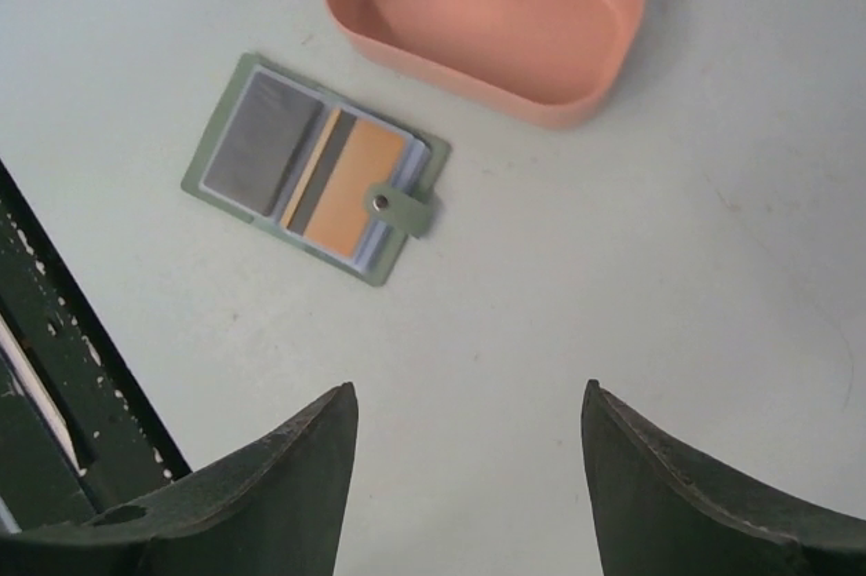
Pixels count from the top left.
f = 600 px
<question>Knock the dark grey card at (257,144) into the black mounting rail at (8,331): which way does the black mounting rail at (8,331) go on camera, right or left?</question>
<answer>Left</answer>
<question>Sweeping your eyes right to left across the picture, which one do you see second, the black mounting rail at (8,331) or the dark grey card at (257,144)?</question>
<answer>The black mounting rail</answer>
